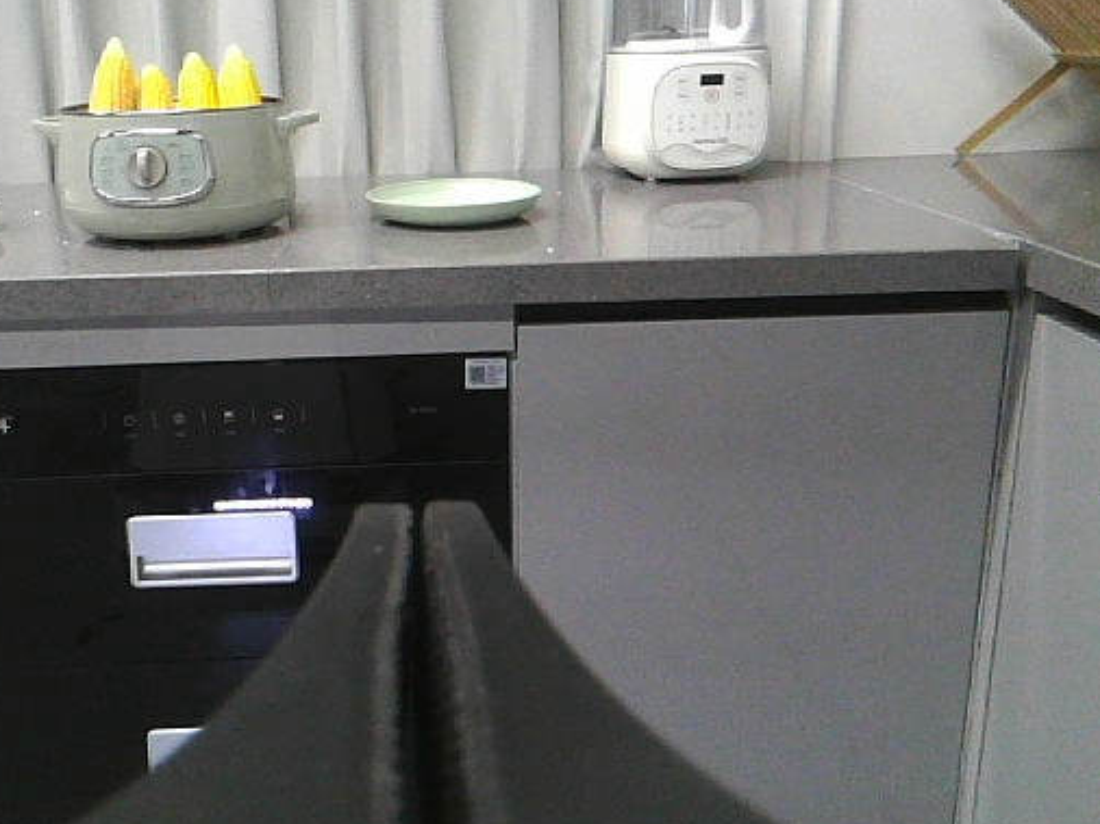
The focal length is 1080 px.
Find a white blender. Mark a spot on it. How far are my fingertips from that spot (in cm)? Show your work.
Where the fingertips would meet: at (421, 584), depth ≈ 12.0 cm
White blender: at (685, 33), depth ≈ 143.2 cm
Ahead = object depth - fingertip depth = 143.2 - 12.0 = 131.2 cm
Right of the fingertips ≈ 34.9 cm
Down from the fingertips ≈ -40.2 cm
Straight-line distance = √(ahead² + right² + down²) = √(131.2² + 34.9² + (-40.2)²) = 141.6 cm
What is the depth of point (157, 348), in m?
1.011
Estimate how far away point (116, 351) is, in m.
1.011
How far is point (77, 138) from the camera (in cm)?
108.2
